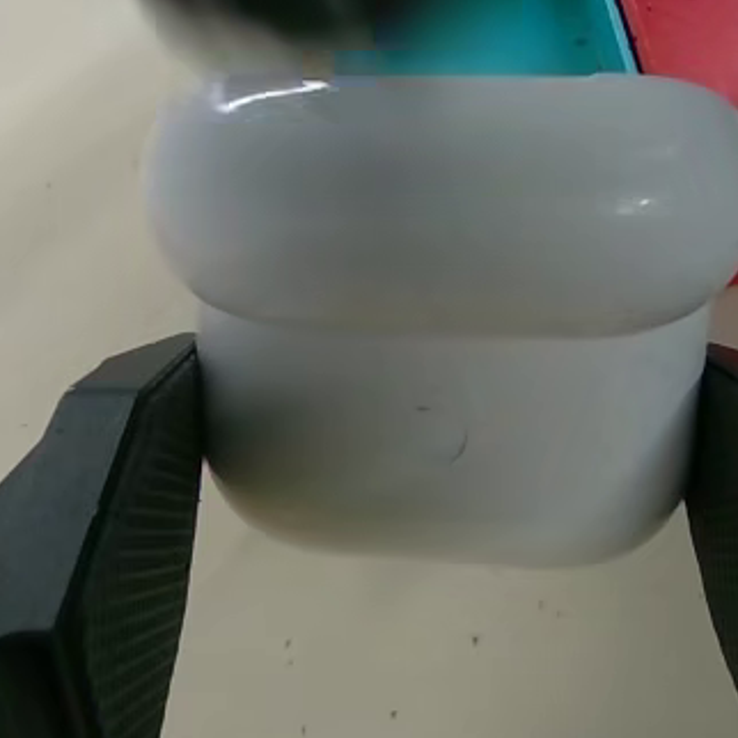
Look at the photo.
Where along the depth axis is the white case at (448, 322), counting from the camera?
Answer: 8.0 cm, roughly.
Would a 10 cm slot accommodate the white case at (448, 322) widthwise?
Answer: Yes.
